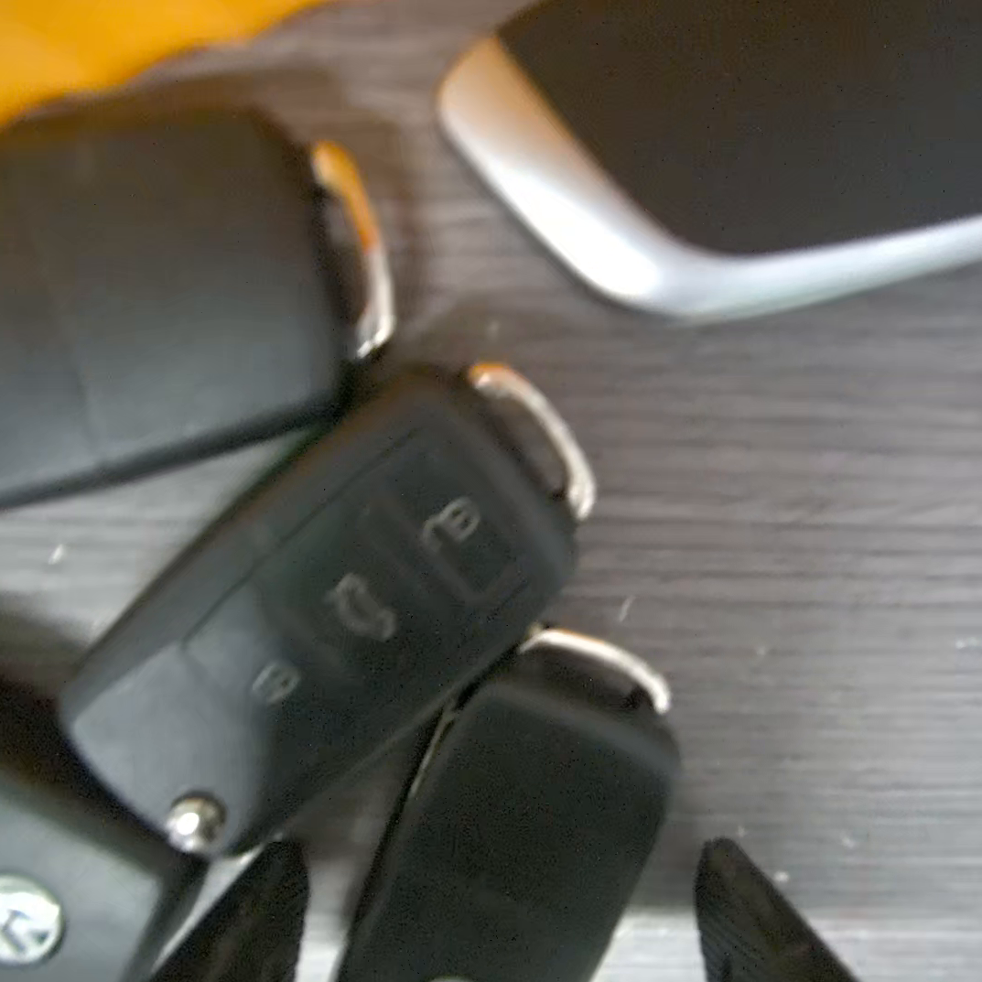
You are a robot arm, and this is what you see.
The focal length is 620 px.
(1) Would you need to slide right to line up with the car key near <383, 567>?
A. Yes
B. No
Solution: B. No
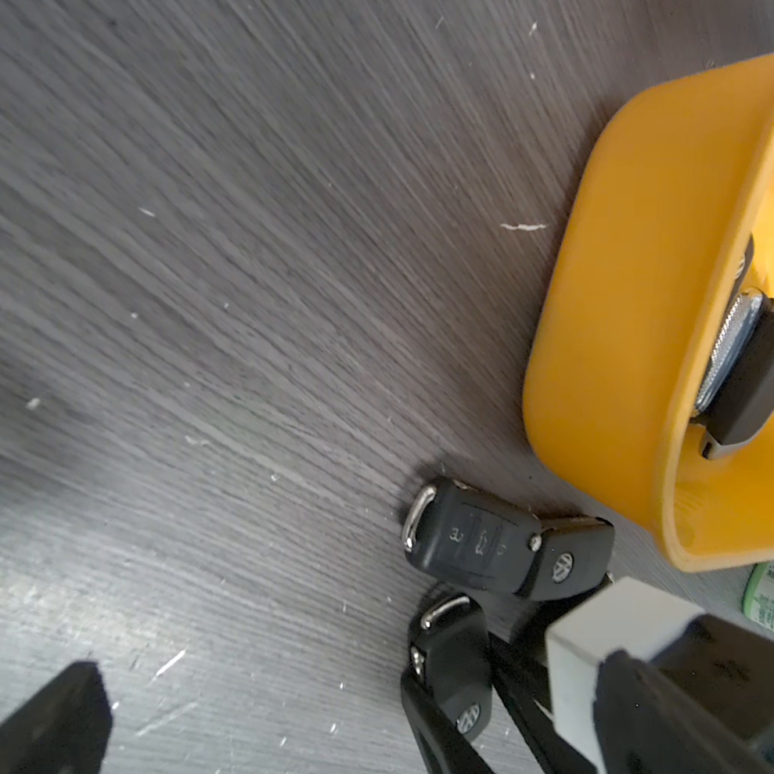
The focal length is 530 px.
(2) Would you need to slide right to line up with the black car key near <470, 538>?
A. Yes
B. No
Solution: A. Yes
